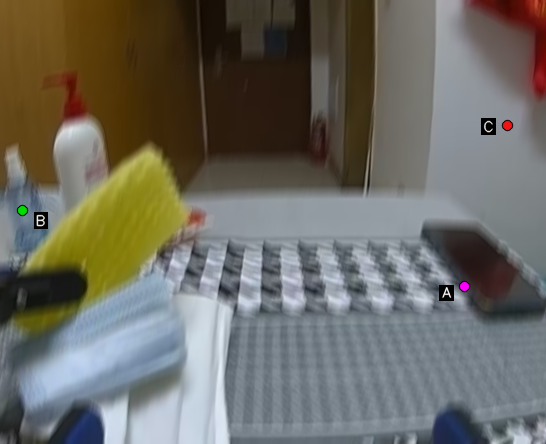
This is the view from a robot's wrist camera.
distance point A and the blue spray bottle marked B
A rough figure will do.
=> 49cm
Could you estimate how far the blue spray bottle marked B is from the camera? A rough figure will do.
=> 42cm
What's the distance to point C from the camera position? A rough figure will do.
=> 121cm
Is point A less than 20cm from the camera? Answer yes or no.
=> No
